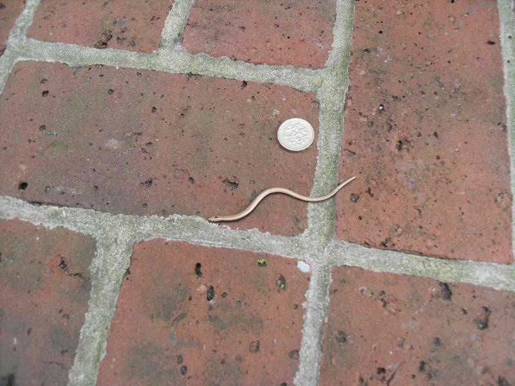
Judging from the image, the baby slow worm seen at <271, 192> is about four inches long.
The coin has a width of one inch.
The depth of the baby slow worm seen at <271, 192> is fourteen inches.
